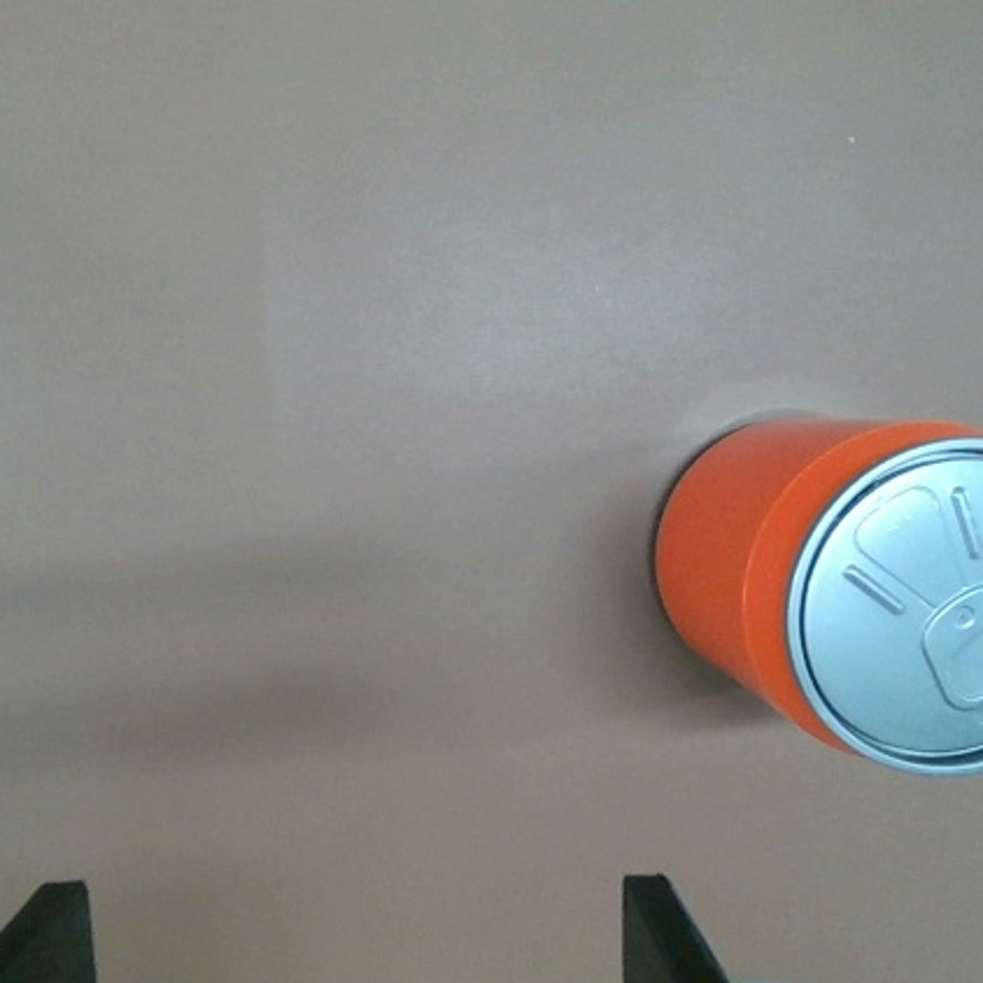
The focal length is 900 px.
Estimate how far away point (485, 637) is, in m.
0.64
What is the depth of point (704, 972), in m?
0.12
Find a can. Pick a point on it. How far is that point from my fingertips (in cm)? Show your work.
Where the fingertips would meet: pixel (358, 890), depth ≈ 16.4 cm
Can: pixel (907, 581), depth ≈ 42.5 cm
Ahead = object depth - fingertip depth = 42.5 - 16.4 = 26.1 cm
Right of the fingertips ≈ 24.3 cm
Down from the fingertips ≈ -5.1 cm
Total distance = √(ahead² + right² + down²) = √(26.1² + 24.3² + (-5.1)²) = 36.0 cm
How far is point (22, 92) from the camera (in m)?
0.57
